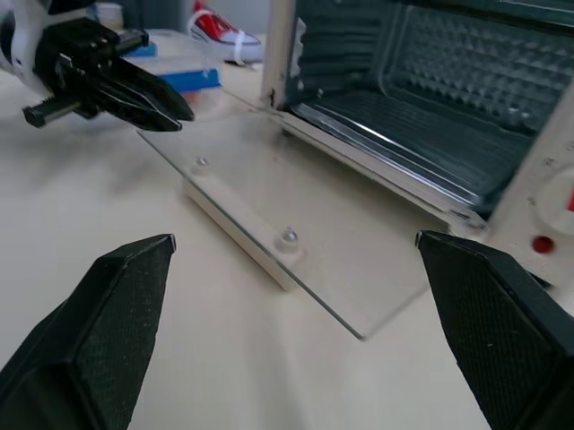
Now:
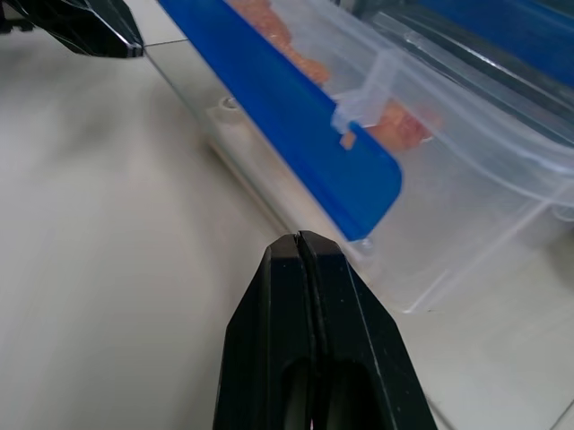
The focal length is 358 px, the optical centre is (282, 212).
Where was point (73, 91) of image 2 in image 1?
[94, 166]
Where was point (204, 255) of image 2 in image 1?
[198, 262]
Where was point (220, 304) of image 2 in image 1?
[211, 289]
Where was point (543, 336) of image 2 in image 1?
[418, 296]
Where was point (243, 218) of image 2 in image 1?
[223, 240]
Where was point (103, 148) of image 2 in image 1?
[121, 201]
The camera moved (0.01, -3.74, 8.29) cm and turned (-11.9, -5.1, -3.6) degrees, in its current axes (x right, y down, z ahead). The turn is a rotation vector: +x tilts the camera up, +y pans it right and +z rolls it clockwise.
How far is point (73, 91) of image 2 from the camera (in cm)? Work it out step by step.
Same point in image 1: (94, 166)
Lens distortion: small
Without the rotation = (94, 166) rotated by (11.9, 5.1, 3.6) degrees = (130, 80)
Parallax in x = 130 − 73 = 57 px
Pixels from centre = 130 − 282 = -152 px
Depth = (focal length × move right − pixels from centre × move ahead) / parallax = (358 × 0.01 − (-152) × 8.29) / 57 = (3.58 − (-1260.08)) / 57 = 1263.66 / 57 = 22.2 cm
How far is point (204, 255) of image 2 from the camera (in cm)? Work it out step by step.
Same point in image 1: (198, 262)
Lens distortion: small
Without the rotation = (198, 262) rotated by (11.9, 5.1, 3.6) degrees = (231, 183)
Parallax in y = 183 − 255 = -72 px
Pixels from centre = 183 − 212 = -29 px
Depth = (focal length × move down − pixels from centre × move ahead) / parallax = (358 × (-3.74) − (-29) × 8.29) / (-72) = (-1338.92 − (-240.41)) / (-72) = -1098.51 / (-72) = 15.3 cm
